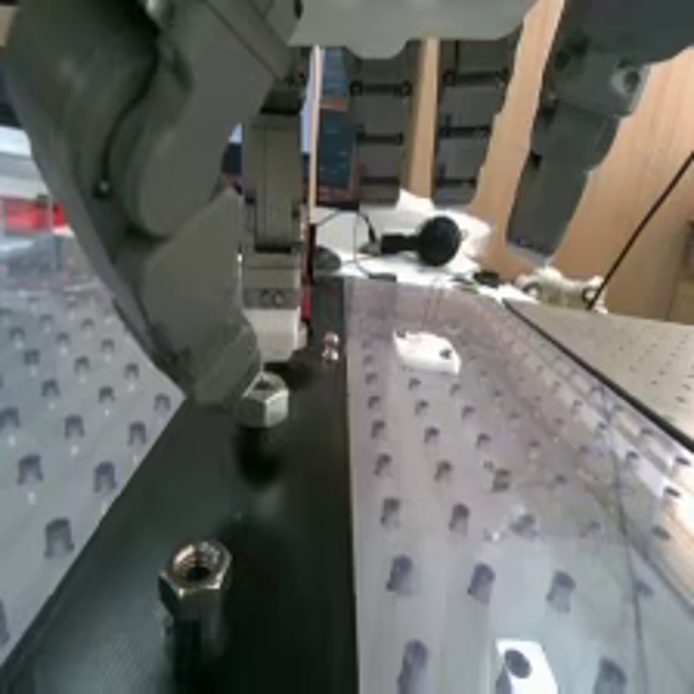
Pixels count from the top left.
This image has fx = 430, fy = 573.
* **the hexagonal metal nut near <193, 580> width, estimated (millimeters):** 13
